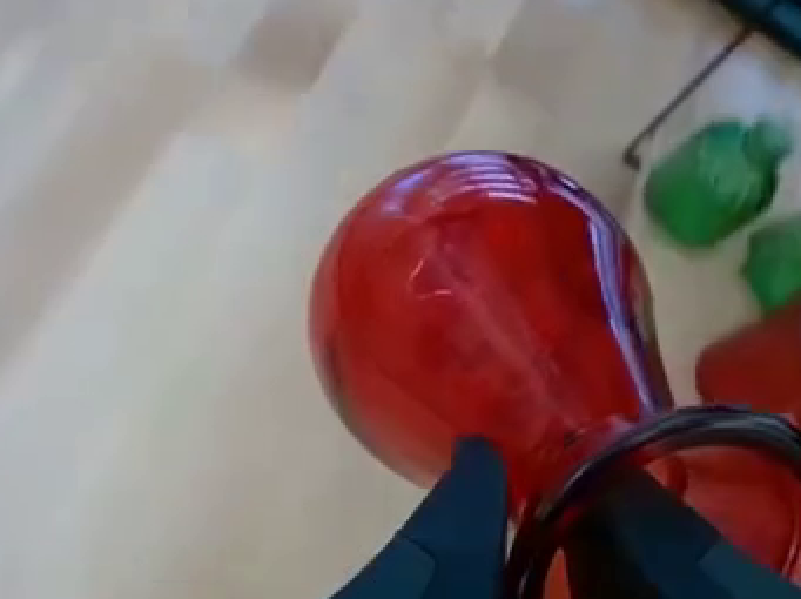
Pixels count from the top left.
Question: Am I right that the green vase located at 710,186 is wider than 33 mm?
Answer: yep

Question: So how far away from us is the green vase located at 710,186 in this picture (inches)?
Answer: 17.4

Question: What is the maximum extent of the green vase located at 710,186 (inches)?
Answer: 3.4

